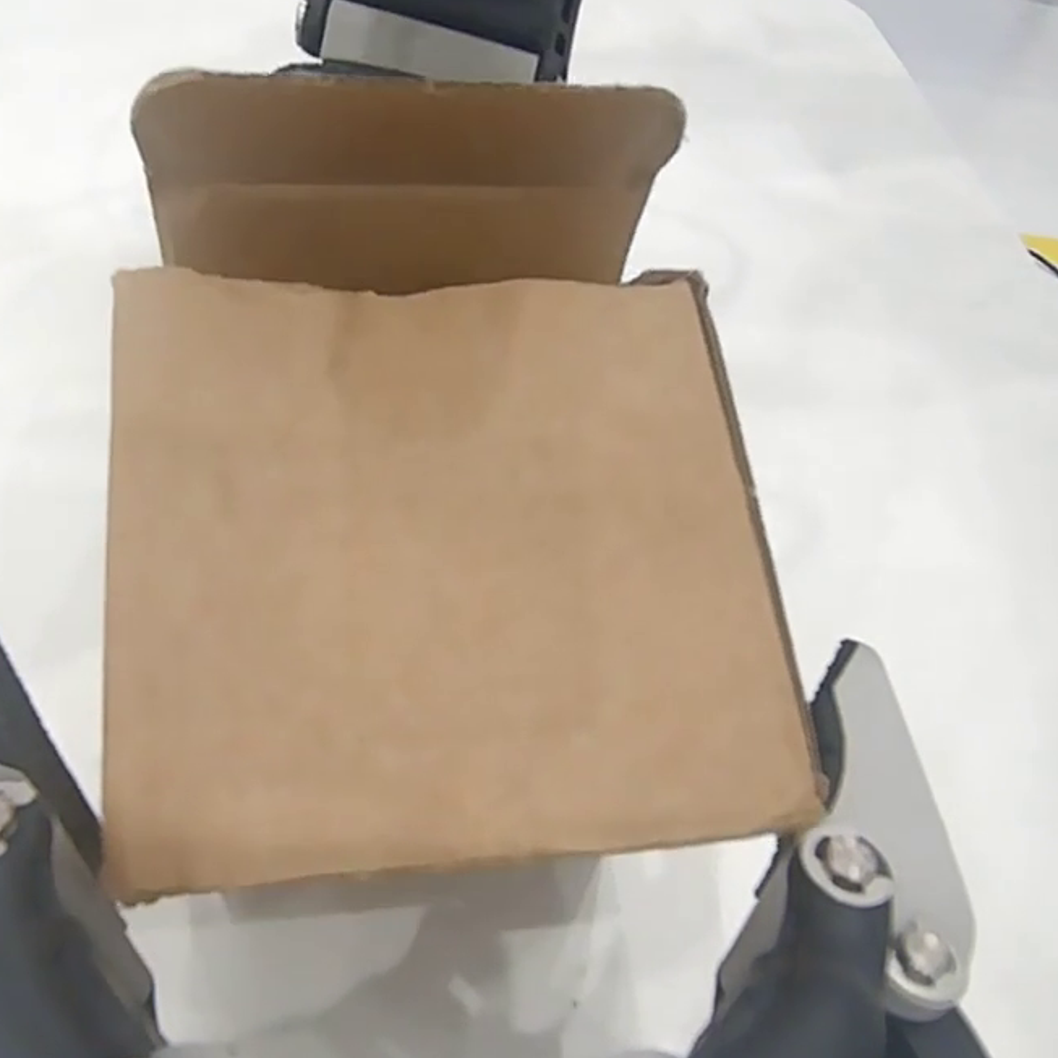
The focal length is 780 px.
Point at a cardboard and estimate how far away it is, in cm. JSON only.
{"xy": [444, 592], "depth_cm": 10.0}
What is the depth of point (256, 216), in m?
0.11
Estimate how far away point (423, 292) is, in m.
0.12
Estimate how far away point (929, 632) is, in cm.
20.2
